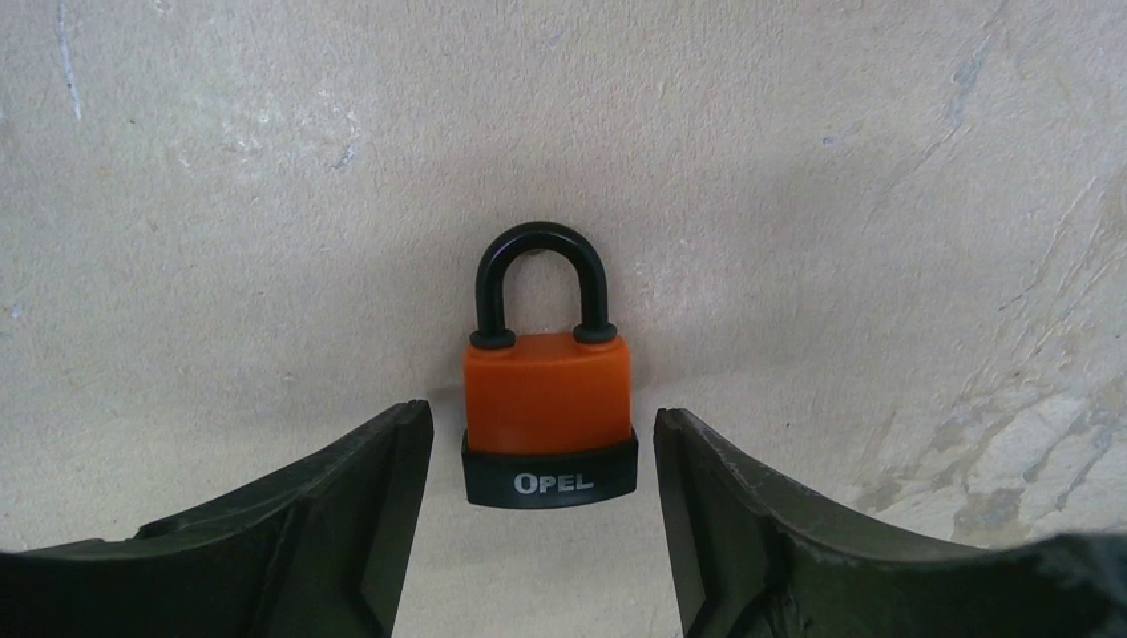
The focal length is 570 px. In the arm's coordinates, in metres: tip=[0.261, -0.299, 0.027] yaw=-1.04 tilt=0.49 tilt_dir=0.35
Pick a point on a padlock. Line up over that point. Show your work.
Padlock: at (546, 406)
Going straight down, the gripper lands at: (541, 417)
Error right in the picture ≈ 0.000 m
Error up in the picture ≈ 0.007 m
Picture right, in the arm's axes = (cos(yaw), sin(yaw)) = (cos(-1.04), sin(-1.04)) = (0.506, -0.862)
Picture up, in the arm's axes = (-sin(yaw), cos(yaw)) = (0.862, 0.506)
Move = error right * picture right + error up * picture up = 0.000 * (0.506, -0.862) + 0.007 * (0.862, 0.506) = (0.006, 0.004) m
Goal = tip + move = (0.261, -0.299) + (0.006, 0.004) = (0.267, -0.295) m
Length of the move = sqrt(0.006^2 + 0.004^2) = 0.007 m
Lined up already (within 0.02 m)? 0.007 < 0.02, so yes
